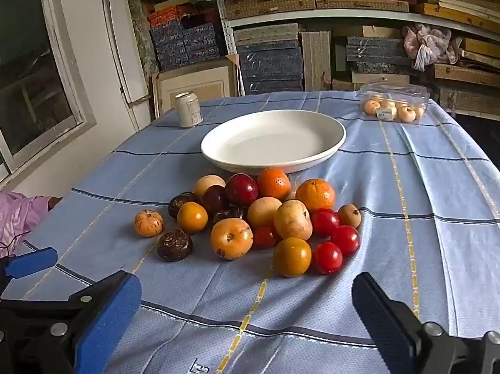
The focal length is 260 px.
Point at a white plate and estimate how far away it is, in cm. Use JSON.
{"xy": [292, 140], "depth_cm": 46.4}
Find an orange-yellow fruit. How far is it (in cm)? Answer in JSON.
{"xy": [192, 216], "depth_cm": 30.2}
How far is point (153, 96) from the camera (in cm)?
164.2
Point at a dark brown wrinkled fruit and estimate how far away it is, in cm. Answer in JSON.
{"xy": [174, 246], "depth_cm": 27.7}
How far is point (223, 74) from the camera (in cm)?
140.0
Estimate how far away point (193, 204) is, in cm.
31.0
